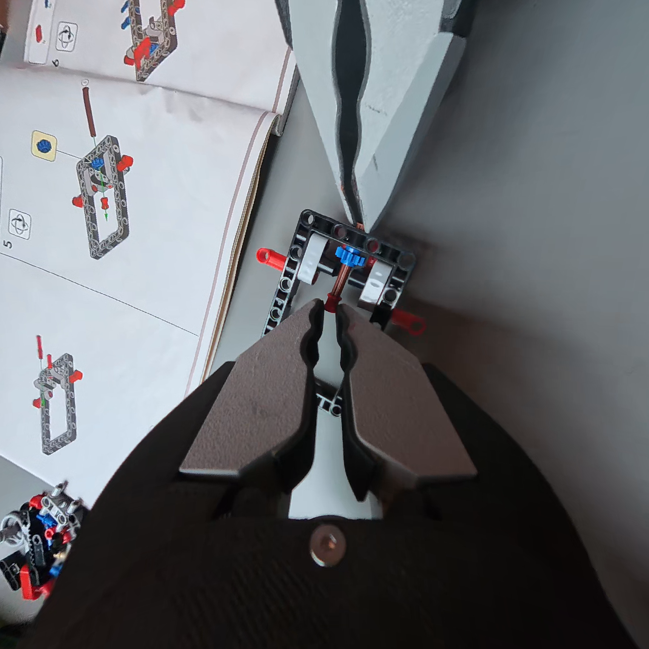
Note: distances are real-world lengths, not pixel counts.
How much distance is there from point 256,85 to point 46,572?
13.14 inches

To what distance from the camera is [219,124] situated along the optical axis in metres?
0.17

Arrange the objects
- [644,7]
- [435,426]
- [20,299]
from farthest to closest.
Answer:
[20,299] → [644,7] → [435,426]

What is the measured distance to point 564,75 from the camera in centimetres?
13.7

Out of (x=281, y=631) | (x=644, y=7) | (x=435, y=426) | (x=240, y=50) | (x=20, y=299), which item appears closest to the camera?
(x=281, y=631)

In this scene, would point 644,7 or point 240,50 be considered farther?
point 240,50

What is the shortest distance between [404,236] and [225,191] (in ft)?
0.33

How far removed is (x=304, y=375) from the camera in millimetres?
90

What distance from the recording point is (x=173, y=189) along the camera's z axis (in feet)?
0.59

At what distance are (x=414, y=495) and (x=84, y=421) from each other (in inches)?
8.98

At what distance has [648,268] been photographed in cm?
12.8

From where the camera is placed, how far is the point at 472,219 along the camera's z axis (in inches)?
5.75

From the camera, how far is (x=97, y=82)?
185 mm

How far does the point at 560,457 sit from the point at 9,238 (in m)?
0.35

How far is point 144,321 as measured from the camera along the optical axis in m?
0.19

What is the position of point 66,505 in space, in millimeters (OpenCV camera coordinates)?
(-171, 121, 203)

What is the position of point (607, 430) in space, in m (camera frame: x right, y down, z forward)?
(0.127, 0.048, 0.131)

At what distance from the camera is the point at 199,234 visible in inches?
6.92

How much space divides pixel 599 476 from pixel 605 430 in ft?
0.07

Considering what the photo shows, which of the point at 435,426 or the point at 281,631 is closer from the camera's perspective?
the point at 281,631

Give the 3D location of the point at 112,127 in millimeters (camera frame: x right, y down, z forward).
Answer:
(-124, -116, 186)

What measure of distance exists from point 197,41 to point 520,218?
20.0 centimetres

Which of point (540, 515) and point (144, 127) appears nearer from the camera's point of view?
point (540, 515)
